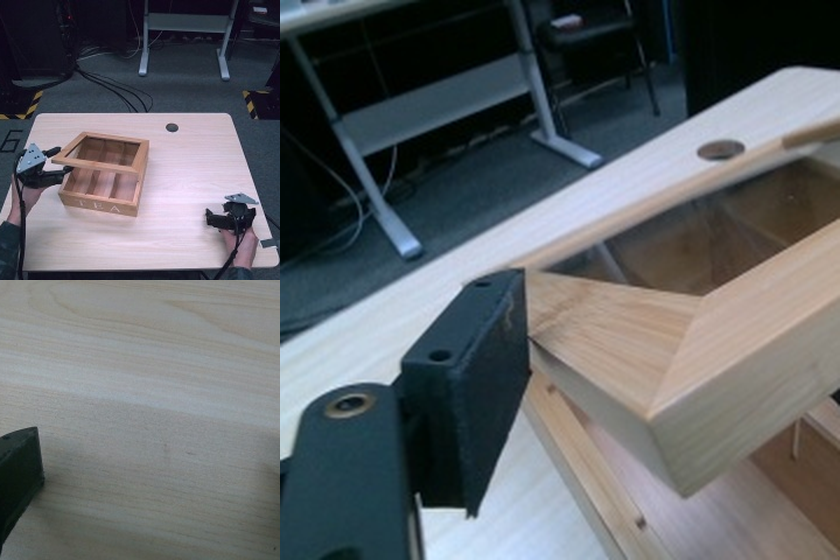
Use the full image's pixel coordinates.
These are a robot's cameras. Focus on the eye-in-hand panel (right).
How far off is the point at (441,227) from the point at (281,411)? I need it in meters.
~1.553 meters

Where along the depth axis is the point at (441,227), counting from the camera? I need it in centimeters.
The depth is 187.7 centimeters.

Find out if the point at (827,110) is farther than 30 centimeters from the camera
yes

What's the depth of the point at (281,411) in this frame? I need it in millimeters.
365 millimeters from the camera.

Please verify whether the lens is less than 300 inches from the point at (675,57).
yes

